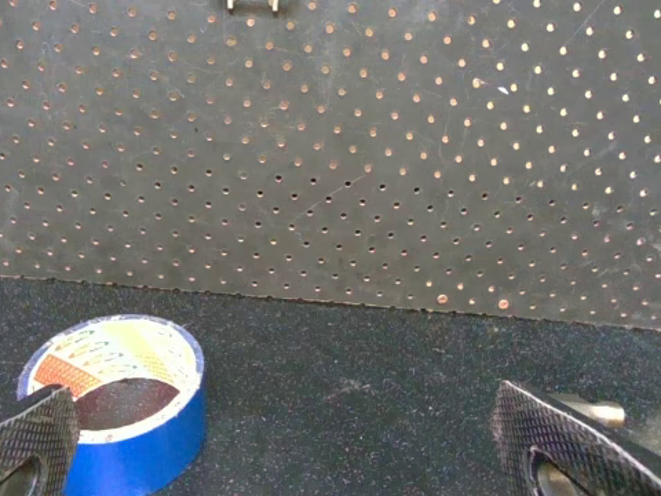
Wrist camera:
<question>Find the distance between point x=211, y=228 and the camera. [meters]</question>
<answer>About 0.352 m.</answer>
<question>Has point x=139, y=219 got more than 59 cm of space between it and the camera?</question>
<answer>No.</answer>
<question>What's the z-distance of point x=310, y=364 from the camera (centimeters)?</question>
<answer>About 31.7 cm.</answer>
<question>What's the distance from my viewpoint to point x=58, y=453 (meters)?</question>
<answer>About 0.082 m.</answer>
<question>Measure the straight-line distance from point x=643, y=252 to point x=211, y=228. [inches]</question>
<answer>About 13.4 in.</answer>
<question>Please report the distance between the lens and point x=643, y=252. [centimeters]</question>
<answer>About 37.5 cm.</answer>
